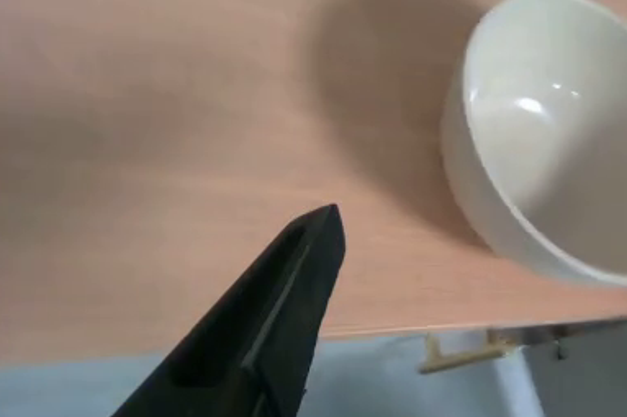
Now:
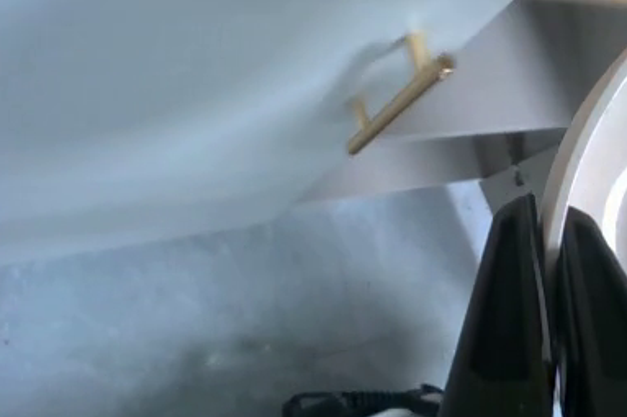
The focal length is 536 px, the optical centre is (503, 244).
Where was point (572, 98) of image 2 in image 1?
hidden
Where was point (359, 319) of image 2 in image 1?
out of view
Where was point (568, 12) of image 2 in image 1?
hidden
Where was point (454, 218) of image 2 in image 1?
[493, 373]
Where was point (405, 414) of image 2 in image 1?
out of view
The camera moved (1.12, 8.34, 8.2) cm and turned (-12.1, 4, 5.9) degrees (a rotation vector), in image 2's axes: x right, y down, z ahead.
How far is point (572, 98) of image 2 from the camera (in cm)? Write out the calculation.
Same point in image 1: hidden, so can't triangulate
Estimated depth ≈ 72.6 cm
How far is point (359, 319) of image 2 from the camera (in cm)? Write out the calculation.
Same point in image 1: out of view, so can't triangulate
Estimated depth ≈ 89.3 cm
